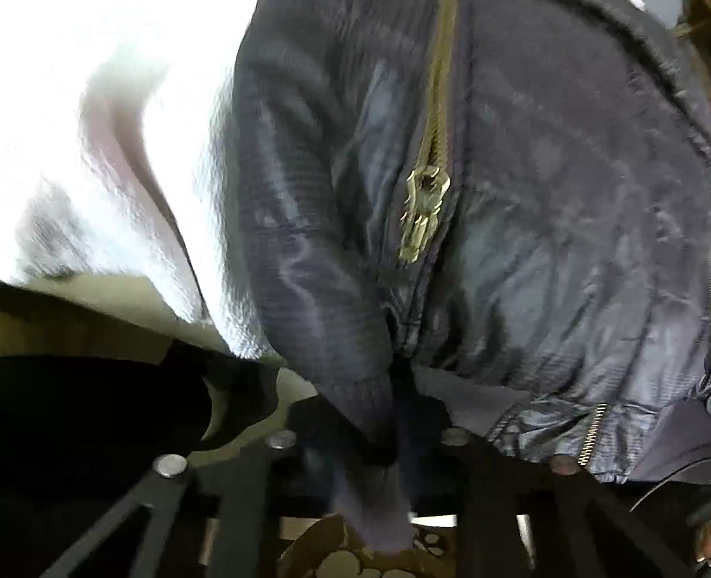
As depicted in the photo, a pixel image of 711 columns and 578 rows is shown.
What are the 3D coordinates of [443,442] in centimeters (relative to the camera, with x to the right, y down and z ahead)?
(2.0, 3.5, 7.5)

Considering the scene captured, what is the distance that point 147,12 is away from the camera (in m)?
0.09

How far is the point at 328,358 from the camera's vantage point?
0.280ft

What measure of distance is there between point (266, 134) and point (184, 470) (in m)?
0.08

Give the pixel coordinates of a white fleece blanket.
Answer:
(69, 81)

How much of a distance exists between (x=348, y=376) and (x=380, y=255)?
33mm

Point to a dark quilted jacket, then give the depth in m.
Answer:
(538, 168), 0.107 m

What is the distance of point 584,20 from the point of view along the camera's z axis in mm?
122

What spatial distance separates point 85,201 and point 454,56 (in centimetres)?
12.7

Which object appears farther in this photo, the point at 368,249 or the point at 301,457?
the point at 368,249

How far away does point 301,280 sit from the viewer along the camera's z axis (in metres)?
0.08

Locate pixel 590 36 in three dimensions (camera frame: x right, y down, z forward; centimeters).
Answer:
(12.7, -13.6, 12.7)

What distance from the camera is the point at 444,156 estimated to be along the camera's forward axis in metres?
0.09

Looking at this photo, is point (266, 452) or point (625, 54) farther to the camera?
point (625, 54)

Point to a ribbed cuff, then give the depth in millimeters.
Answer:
(362, 403), 89 millimeters

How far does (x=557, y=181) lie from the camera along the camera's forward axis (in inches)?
4.34

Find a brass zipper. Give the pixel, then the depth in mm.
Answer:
(429,180), 93 mm

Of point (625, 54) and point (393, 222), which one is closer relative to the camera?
point (393, 222)

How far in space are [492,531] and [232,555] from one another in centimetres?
4.4

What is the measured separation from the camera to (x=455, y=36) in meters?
0.10

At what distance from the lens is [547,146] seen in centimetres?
10.9
